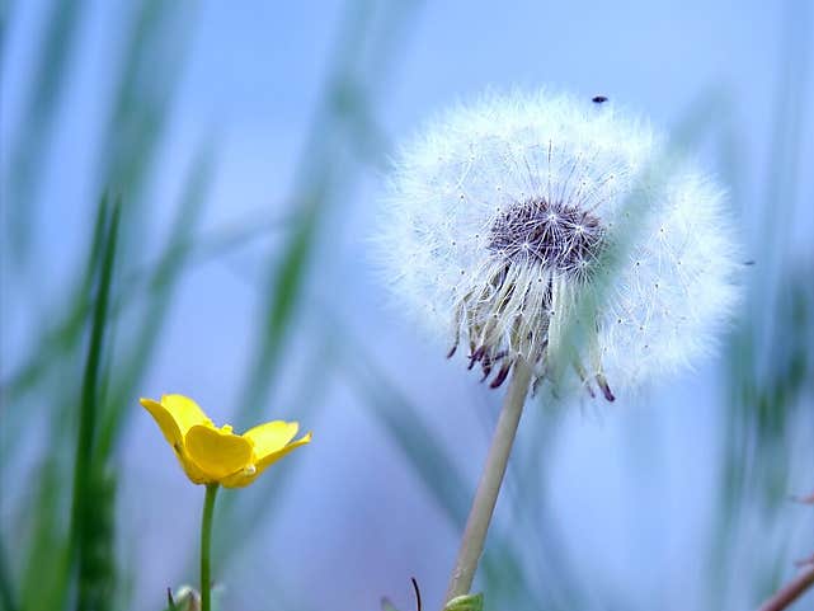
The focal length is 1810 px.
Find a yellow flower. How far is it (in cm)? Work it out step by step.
Position in the image: (220, 443)
Edge pixels: (140, 404), (309, 442)
Apparent span = sqrt((309 - 140)^2 + (442 - 404)^2) = 173 px
True span ≈ 2.2 cm
Depth = focal length * true span / apparent span = 1810 * 2.2 / 173 = 23.0 cm
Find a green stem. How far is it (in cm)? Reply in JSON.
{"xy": [470, 545], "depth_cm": 23.1}
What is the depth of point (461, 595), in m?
0.231
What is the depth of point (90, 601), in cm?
18.7
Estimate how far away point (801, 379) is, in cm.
29.5
